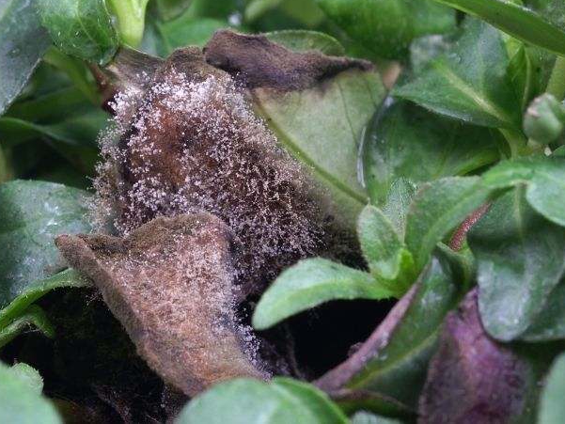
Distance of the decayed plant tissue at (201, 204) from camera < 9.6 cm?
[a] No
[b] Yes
a
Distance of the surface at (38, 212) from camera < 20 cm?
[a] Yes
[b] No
a
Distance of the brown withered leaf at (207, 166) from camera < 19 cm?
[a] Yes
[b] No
a
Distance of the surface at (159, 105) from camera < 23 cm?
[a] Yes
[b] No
a
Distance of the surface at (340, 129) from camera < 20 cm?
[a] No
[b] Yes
b
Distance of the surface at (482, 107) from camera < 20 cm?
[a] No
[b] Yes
b
